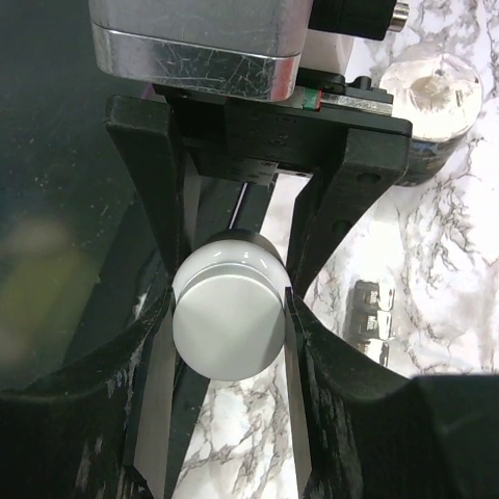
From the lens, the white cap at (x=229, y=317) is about 5.4 inches away.
